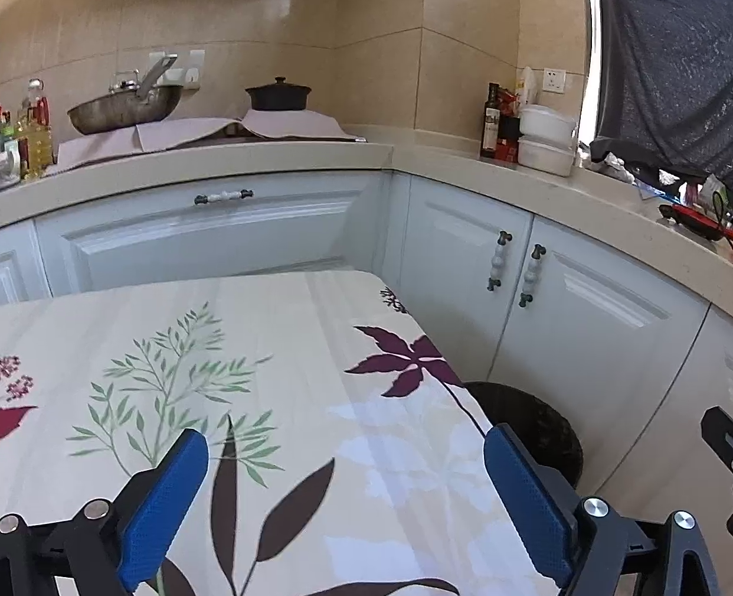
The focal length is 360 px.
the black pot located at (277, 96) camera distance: 0.863 m
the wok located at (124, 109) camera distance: 0.601 m
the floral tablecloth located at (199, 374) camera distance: 0.302 m
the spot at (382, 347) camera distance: 0.370 m
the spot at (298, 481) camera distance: 0.216 m
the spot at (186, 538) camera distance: 0.162 m
